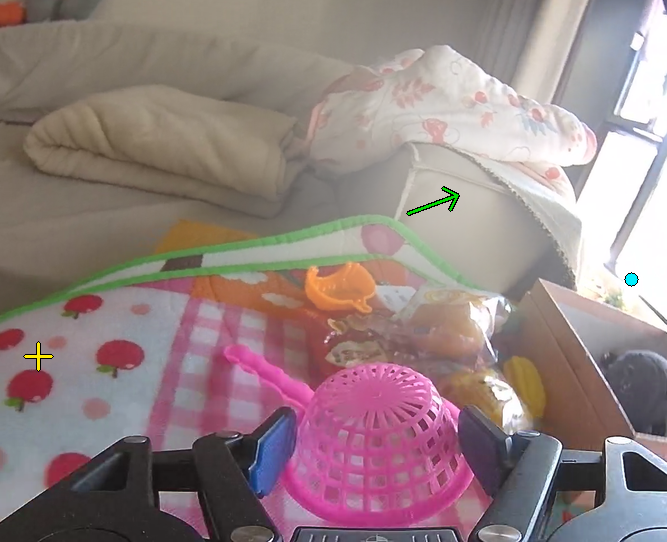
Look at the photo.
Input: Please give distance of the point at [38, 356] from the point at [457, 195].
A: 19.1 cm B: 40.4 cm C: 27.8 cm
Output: B
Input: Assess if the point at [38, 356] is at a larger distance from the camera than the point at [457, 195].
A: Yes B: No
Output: B
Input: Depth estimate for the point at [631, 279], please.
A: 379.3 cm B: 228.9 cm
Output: B
